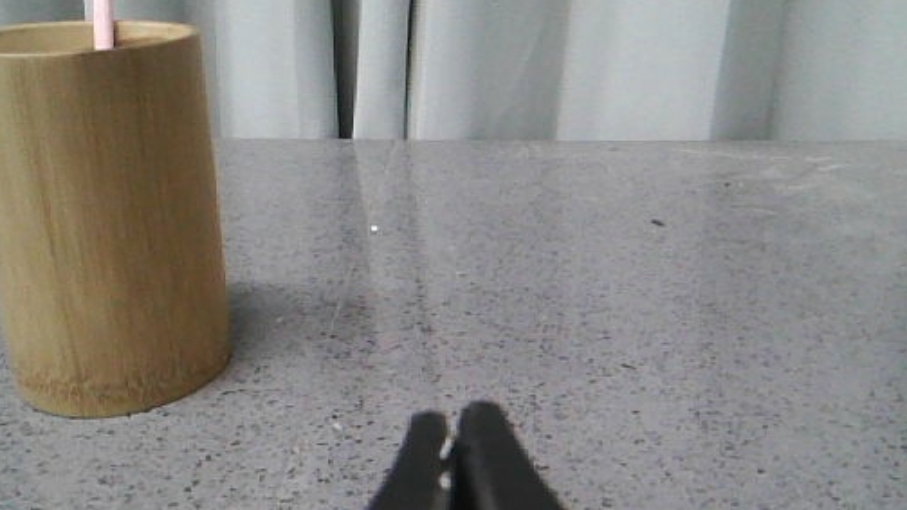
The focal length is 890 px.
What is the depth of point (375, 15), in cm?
66.0
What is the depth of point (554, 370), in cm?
34.8
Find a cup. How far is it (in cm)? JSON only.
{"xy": [85, 139], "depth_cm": 28.0}
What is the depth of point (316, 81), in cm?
68.1
